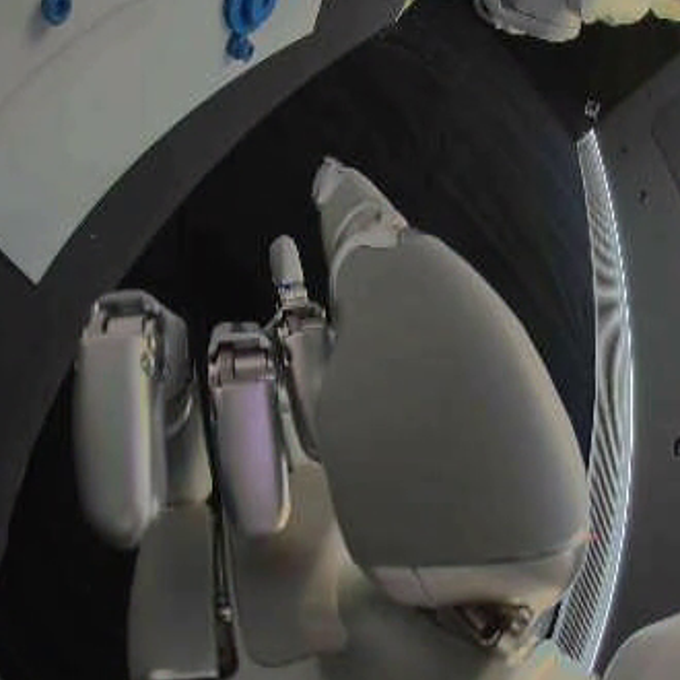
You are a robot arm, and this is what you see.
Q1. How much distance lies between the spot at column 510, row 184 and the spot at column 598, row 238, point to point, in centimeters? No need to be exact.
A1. 89 centimeters

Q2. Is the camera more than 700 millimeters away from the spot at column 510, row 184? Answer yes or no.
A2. yes

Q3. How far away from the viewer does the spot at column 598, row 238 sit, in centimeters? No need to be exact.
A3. 128 centimeters

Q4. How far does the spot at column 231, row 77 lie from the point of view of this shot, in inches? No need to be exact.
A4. 9 inches

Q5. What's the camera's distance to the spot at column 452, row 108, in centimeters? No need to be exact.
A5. 113 centimeters

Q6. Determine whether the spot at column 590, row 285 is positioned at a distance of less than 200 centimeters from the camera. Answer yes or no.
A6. yes

